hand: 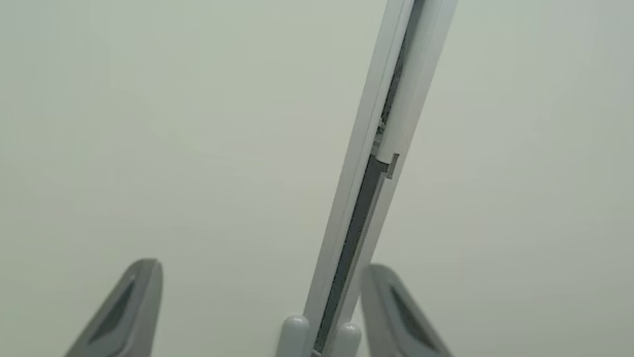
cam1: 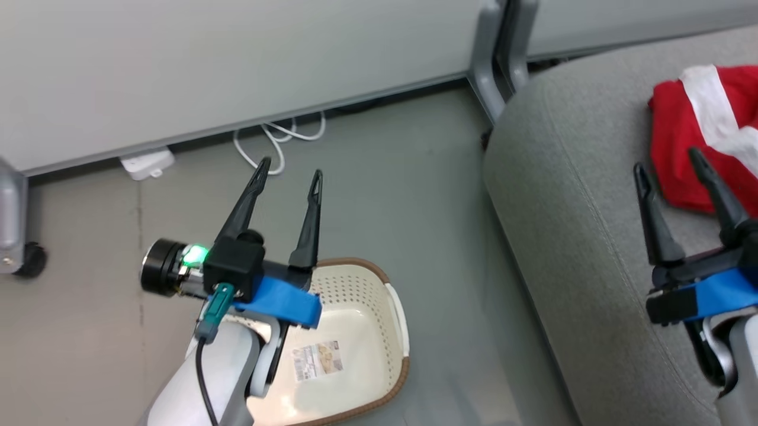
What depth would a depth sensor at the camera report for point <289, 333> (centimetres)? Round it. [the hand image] The distance between the camera and point <289, 333> comes out to 74 centimetres.
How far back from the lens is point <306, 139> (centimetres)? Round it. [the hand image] The depth at point <306, 139> is 66 centimetres.
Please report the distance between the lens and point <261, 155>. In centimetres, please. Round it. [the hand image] In camera coordinates, point <261, 155> has a depth of 66 centimetres.
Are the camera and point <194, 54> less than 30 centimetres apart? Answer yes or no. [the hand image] no
